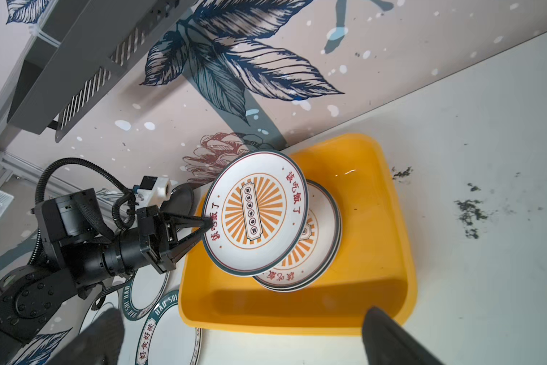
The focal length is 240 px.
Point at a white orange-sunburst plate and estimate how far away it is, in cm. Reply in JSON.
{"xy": [308, 261], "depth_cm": 35.9}
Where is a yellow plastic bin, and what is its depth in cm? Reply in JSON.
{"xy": [368, 277], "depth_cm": 32.0}
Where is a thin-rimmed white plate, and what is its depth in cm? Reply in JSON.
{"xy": [144, 289], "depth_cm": 60.2}
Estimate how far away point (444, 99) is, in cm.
37.3
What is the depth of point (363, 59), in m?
0.401
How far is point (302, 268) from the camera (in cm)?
35.9
